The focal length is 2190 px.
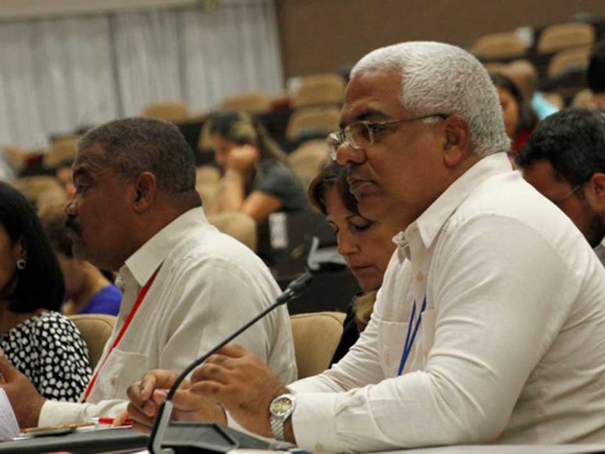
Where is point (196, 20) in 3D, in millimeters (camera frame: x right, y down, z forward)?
(-1542, -2997, 31772)

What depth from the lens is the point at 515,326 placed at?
335 cm

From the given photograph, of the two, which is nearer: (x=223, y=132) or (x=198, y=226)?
(x=198, y=226)

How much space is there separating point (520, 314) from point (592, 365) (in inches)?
11.2

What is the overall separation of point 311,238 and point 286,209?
313 centimetres

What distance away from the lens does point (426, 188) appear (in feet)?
12.6

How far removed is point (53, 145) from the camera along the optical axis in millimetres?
25621

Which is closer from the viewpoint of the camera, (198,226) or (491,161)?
(491,161)

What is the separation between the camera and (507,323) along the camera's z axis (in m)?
3.34

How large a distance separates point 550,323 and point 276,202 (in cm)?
1015

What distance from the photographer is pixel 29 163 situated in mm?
25544

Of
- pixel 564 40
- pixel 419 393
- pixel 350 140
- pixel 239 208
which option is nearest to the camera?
pixel 419 393

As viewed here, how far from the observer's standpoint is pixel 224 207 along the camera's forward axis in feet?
47.4

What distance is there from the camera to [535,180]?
5.69m

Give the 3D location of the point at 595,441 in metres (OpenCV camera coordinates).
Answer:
(0.48, 0.35, 3.55)

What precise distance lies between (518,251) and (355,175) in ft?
1.89

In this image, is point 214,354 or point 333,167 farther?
point 333,167

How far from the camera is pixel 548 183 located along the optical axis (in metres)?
5.65

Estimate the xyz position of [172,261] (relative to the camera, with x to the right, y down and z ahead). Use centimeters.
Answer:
(-33, 9, 550)

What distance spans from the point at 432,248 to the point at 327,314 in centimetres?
189

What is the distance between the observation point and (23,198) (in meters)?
6.71

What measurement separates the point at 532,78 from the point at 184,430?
9.98 m

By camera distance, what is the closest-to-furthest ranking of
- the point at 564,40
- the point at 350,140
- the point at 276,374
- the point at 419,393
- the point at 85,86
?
the point at 419,393 → the point at 350,140 → the point at 276,374 → the point at 564,40 → the point at 85,86
